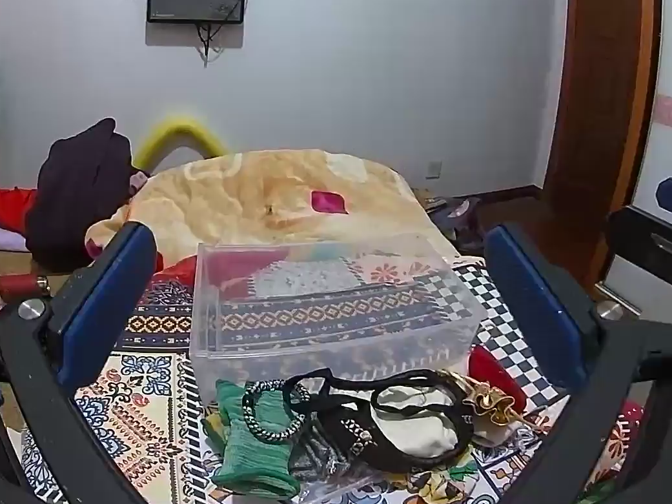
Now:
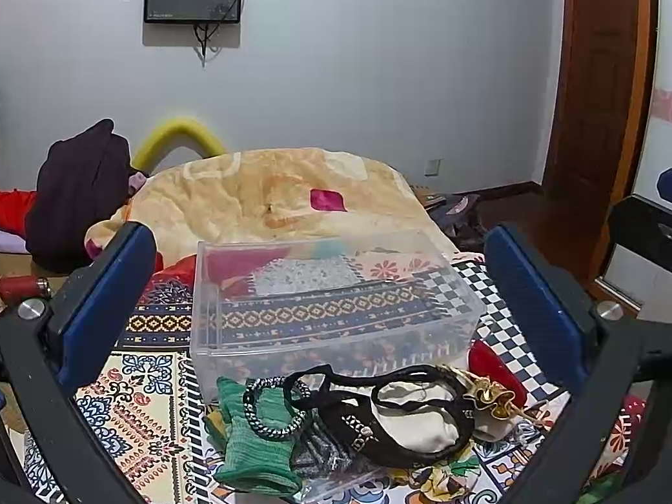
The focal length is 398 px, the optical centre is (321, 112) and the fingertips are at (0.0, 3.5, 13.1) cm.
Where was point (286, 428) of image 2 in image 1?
[285, 431]
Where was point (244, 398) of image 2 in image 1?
[243, 401]
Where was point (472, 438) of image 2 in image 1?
[471, 443]
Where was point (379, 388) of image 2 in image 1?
[379, 392]
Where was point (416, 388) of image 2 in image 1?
[416, 392]
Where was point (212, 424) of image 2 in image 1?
[211, 427]
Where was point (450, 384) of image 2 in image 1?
[450, 389]
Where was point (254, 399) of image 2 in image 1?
[253, 402]
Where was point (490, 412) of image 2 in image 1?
[489, 418]
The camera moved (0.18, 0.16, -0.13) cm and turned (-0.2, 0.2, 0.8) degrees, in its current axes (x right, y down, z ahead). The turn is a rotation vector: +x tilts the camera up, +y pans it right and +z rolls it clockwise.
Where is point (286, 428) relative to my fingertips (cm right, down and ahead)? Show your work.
Match in image 1: (285, 431)
Lens distortion: too large to triangulate
Estimated depth ≈ 20.4 cm
Right of the camera ≈ -2.4 cm
Down from the camera ≈ 21.3 cm
Offset = (right, down, depth) - fingertips = (-2.4, 21.3, 20.4) - (0.0, 3.5, 13.1) = (-2.4, 17.8, 7.3) cm
Between the fingers? no
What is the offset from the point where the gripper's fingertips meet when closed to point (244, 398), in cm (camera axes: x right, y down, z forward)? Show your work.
Match in image 1: (243, 401)
Lens distortion: too large to triangulate
Estimated depth ≈ 21.8 cm
Right of the camera ≈ -5.3 cm
Down from the camera ≈ 19.8 cm
Offset = (right, down, depth) - fingertips = (-5.3, 19.8, 21.8) - (0.0, 3.5, 13.1) = (-5.3, 16.3, 8.7) cm
Between the fingers? no
